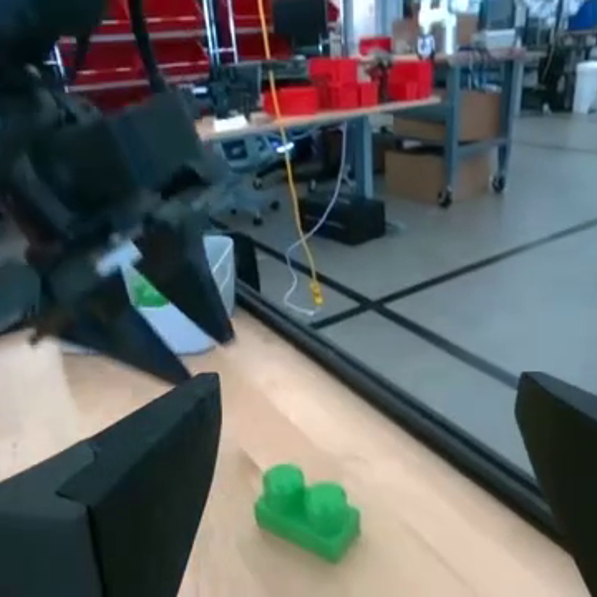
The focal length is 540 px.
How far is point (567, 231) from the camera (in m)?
3.140
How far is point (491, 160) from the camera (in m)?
3.878
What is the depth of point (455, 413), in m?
1.718
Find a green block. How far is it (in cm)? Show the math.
Location: (309, 514)
Edge pixels: (264, 489), (357, 534)
Span in the image = sqrt((357 - 264)^2 + (534 - 489)^2) = 103 px
Actual span ≈ 6.3 cm
Distance = focal length * actual span / span in the image = 540 * 6.3 / 103 = 33.0 cm
